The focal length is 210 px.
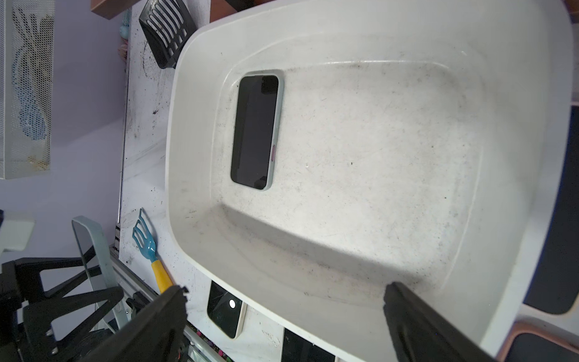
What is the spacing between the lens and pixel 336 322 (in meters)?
0.21

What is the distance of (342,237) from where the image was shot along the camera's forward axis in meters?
0.26

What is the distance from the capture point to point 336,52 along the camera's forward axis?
0.767 ft

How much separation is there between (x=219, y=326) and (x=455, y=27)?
475 mm

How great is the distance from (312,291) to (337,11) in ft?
0.87

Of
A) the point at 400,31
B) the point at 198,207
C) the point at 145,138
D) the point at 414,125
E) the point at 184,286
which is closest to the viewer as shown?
the point at 400,31

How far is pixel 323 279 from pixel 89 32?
713 mm

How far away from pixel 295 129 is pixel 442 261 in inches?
8.23

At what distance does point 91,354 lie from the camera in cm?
6.2

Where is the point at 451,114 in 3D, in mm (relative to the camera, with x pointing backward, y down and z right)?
(-201, -59, 153)

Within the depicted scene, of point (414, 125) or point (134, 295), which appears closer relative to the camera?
point (414, 125)

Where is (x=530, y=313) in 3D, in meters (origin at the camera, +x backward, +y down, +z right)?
(-0.182, 0.102, 0.199)

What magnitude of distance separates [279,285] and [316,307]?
50 millimetres

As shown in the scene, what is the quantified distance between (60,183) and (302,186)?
593 mm

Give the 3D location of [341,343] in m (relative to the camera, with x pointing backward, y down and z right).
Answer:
(-0.188, 0.132, 0.045)

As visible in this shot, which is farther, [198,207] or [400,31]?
[198,207]

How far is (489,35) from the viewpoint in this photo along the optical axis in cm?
15.2

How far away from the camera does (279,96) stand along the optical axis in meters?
0.29

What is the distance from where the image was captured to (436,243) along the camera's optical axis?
8.34 inches

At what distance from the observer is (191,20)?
1.208 feet

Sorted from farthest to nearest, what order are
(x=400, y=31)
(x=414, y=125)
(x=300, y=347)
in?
(x=300, y=347)
(x=414, y=125)
(x=400, y=31)

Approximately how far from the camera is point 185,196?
32.7 cm

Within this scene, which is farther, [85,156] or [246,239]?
[85,156]
